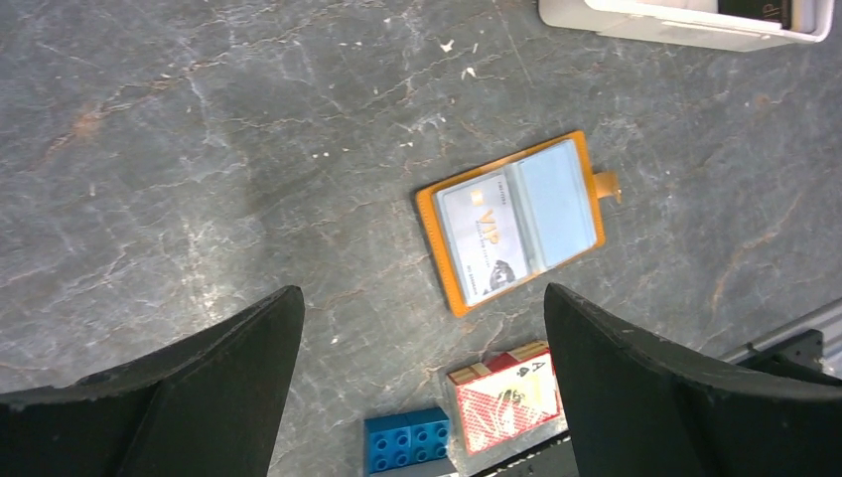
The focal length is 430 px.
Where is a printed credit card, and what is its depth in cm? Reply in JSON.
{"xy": [481, 223], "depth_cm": 32.7}
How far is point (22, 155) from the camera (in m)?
0.233
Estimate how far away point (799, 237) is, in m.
0.495
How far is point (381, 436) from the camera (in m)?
0.313
